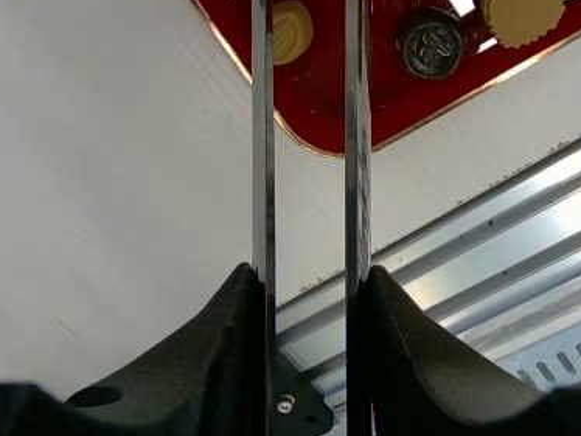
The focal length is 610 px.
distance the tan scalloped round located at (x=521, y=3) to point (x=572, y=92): 55 millimetres
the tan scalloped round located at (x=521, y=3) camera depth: 218 millimetres
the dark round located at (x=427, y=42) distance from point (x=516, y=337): 171 millimetres
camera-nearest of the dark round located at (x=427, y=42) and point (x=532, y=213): The dark round located at (x=427, y=42)
